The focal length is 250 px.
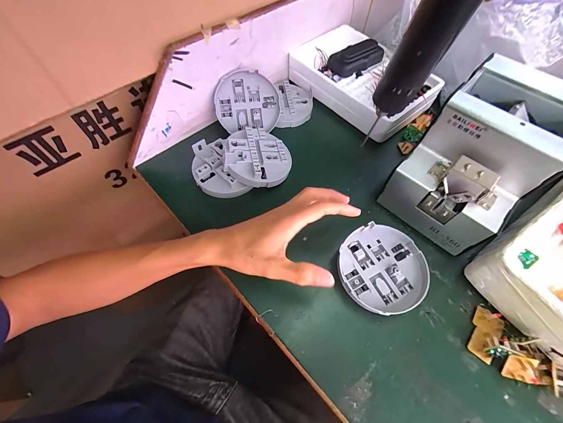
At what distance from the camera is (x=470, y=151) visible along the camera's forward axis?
0.286 m

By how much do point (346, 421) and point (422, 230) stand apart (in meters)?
0.244

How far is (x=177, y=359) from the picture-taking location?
1.446 ft

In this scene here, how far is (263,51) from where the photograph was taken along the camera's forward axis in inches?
16.87

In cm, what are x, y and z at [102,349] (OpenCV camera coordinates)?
(-67.6, 52.0, 95.3)

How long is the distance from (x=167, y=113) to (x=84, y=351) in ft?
3.386

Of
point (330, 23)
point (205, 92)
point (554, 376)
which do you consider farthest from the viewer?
point (330, 23)

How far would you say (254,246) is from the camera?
0.256 metres

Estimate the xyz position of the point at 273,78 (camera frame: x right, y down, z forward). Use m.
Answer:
(-0.015, -0.255, 0.485)

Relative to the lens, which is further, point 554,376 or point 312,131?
point 312,131

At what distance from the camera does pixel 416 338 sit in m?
0.283

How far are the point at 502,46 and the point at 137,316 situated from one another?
49.49 inches

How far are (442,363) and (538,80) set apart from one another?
13.22 inches

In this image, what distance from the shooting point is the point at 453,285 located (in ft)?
1.035

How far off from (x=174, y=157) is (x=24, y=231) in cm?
25.6

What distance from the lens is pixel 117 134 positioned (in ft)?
1.355

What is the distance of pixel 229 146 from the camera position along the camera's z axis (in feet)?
1.180

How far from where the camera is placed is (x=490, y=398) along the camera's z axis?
25.8 centimetres

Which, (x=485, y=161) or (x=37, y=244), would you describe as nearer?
(x=485, y=161)

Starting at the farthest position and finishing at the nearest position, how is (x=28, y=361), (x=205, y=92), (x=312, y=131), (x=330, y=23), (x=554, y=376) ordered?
(x=28, y=361), (x=330, y=23), (x=312, y=131), (x=205, y=92), (x=554, y=376)

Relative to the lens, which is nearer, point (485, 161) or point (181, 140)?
point (485, 161)

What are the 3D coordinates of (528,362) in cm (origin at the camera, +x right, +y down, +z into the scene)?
(24.7, 15.0, 25.3)

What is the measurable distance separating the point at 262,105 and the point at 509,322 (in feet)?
1.440
